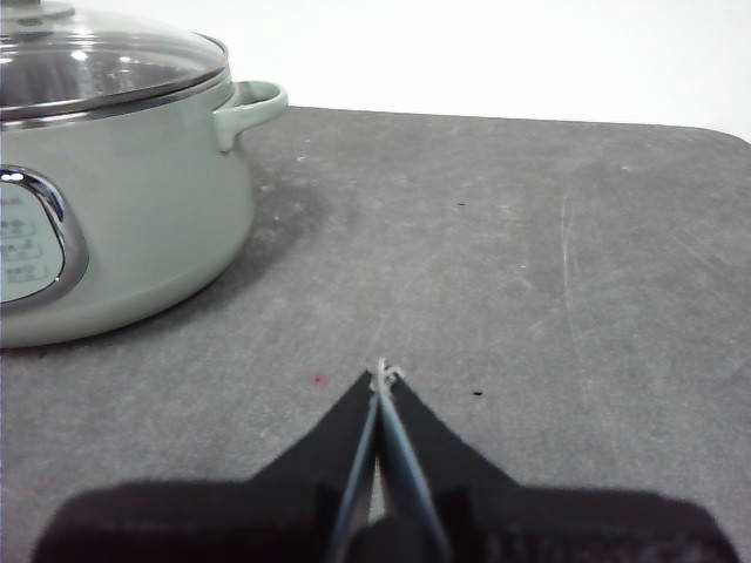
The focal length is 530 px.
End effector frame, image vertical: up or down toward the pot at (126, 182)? Up
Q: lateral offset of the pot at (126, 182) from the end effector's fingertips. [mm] Left: 130 millimetres
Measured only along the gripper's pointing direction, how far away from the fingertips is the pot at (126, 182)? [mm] ~152 millimetres
